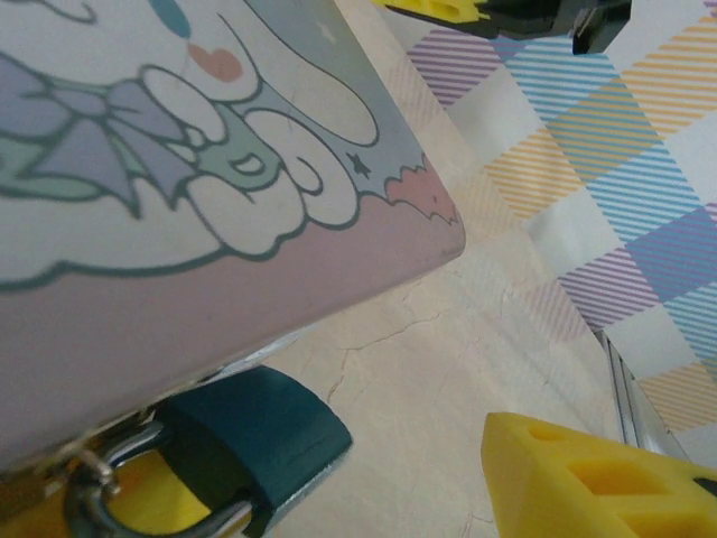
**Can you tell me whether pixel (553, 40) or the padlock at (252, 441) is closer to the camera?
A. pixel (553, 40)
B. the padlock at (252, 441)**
B

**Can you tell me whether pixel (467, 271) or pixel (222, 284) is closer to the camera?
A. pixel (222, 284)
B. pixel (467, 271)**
A

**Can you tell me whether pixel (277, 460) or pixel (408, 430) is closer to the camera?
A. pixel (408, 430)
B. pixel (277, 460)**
B

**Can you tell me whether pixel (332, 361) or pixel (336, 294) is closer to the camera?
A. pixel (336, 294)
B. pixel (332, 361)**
A

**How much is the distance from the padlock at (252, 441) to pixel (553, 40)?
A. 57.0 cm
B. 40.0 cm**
A

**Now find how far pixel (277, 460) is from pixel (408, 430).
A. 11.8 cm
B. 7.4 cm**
A

